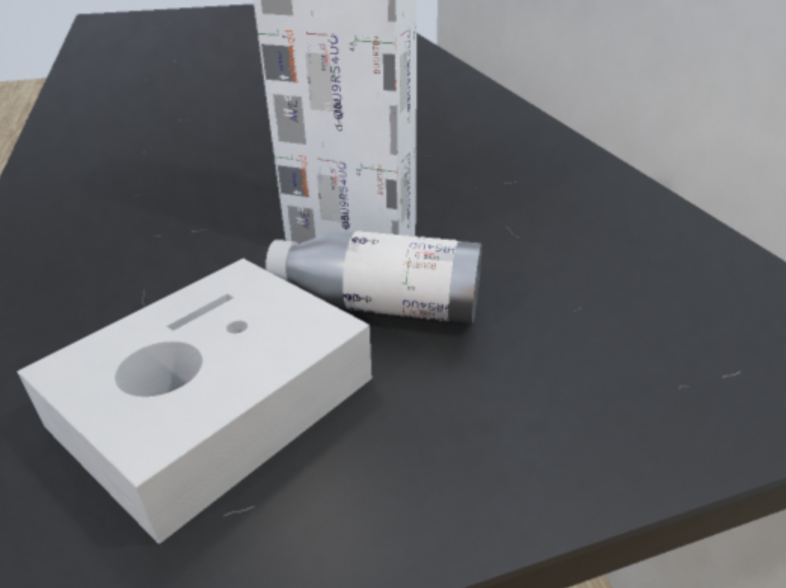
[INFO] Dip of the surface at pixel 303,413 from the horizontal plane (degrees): 90°
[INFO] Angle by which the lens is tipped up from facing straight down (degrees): 55°
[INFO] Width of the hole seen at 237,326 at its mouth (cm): 1.2 cm
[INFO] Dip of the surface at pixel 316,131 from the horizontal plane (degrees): 90°
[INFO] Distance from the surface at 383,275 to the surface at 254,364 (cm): 10.5 cm
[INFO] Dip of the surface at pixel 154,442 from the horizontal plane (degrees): 0°
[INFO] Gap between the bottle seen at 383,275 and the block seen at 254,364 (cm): 1.1 cm
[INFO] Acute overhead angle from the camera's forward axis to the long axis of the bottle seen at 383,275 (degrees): 77°
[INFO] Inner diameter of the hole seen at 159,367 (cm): 4.2 cm
